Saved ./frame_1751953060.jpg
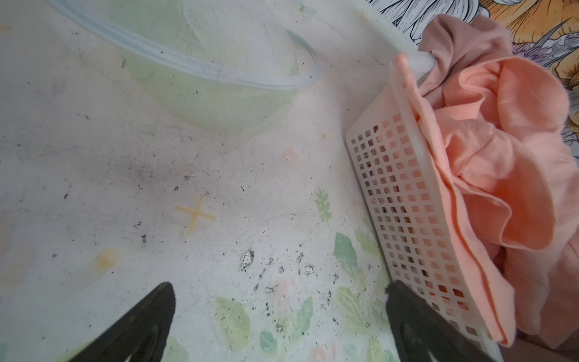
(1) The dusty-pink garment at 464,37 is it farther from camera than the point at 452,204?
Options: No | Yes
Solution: Yes
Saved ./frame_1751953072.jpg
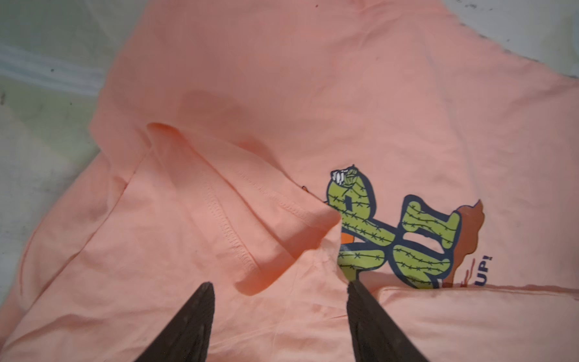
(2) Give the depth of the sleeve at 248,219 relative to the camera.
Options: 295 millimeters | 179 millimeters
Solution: 179 millimeters
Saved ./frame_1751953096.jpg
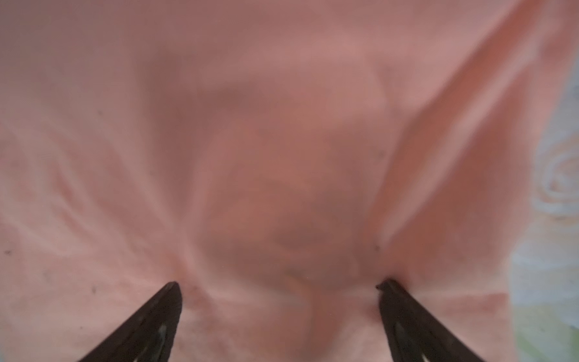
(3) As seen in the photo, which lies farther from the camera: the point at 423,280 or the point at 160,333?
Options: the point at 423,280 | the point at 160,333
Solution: the point at 423,280
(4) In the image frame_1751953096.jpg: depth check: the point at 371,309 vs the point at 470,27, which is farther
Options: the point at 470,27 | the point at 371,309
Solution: the point at 371,309
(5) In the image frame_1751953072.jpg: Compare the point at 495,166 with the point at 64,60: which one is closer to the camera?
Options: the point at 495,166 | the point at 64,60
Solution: the point at 64,60
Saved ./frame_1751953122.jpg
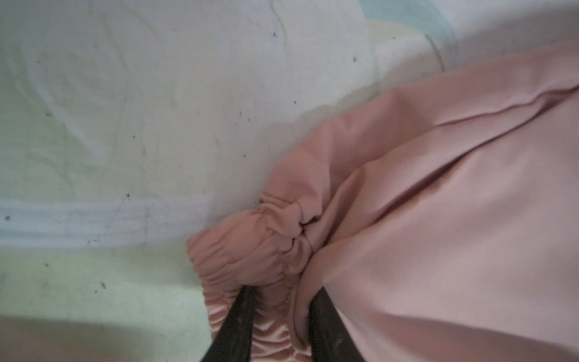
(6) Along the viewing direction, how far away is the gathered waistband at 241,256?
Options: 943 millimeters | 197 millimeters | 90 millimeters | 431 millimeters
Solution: 90 millimeters
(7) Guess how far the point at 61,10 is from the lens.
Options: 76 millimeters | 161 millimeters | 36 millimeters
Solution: 76 millimeters
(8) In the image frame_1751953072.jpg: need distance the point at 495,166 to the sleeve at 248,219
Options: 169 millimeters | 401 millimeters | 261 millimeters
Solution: 261 millimeters
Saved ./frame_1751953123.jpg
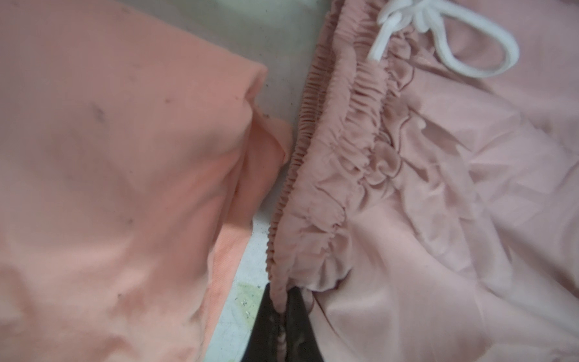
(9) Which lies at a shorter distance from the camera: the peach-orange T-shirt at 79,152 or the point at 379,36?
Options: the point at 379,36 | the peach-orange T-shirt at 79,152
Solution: the peach-orange T-shirt at 79,152
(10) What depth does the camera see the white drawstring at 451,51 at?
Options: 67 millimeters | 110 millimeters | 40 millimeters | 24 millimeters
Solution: 110 millimeters
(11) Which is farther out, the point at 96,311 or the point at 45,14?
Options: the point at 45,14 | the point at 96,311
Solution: the point at 96,311
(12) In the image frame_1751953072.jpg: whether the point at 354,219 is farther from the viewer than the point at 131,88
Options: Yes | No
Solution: Yes
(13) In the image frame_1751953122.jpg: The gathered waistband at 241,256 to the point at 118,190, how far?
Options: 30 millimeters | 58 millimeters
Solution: 58 millimeters
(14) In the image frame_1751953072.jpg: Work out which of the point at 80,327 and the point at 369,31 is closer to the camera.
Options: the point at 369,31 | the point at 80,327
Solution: the point at 80,327
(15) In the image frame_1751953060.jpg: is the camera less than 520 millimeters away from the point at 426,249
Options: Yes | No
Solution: Yes
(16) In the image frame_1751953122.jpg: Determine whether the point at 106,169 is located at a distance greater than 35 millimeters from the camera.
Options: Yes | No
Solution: Yes
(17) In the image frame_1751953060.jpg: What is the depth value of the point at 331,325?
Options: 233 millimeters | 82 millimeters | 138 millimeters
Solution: 233 millimeters
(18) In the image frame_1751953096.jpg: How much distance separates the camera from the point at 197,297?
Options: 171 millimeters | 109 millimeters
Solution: 109 millimeters
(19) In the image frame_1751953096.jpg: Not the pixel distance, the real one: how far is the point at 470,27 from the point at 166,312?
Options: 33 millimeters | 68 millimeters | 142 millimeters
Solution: 142 millimeters
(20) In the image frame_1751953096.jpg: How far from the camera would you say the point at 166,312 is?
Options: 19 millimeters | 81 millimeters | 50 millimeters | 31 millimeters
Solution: 81 millimeters
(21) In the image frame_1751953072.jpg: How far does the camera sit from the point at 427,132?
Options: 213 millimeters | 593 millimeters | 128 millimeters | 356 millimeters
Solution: 213 millimeters
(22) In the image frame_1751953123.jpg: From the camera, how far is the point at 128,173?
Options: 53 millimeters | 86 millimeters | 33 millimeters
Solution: 86 millimeters
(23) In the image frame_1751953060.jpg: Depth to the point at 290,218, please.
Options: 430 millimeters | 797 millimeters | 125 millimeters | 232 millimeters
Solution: 232 millimeters
